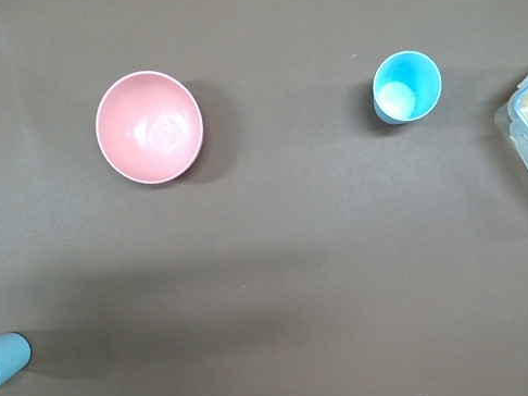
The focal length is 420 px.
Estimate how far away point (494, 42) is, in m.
0.534
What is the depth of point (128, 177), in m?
0.530
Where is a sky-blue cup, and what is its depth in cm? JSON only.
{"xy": [409, 77], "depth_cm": 52.2}
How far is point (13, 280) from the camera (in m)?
0.600
